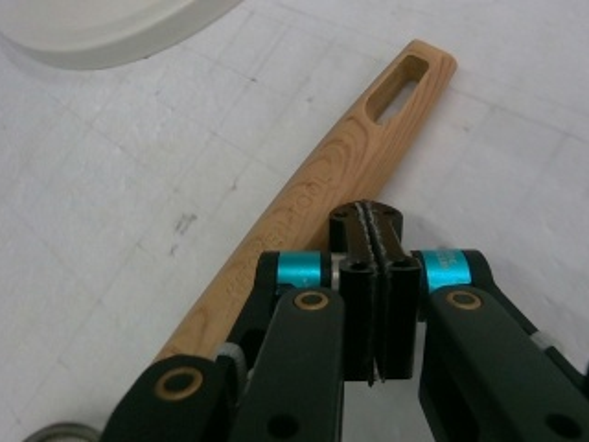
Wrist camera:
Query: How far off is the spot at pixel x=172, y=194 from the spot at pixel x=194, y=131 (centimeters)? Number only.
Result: 2.4
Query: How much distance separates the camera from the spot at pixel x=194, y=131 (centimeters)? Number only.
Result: 14.7
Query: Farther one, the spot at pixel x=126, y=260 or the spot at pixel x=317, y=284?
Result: spot at pixel x=126, y=260
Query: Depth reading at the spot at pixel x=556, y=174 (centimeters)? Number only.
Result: 9.6
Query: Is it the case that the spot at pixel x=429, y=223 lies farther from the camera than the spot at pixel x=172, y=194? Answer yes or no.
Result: no
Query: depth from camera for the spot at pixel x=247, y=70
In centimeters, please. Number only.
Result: 14.5
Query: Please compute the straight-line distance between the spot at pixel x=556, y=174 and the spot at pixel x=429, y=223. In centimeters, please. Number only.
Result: 3.3
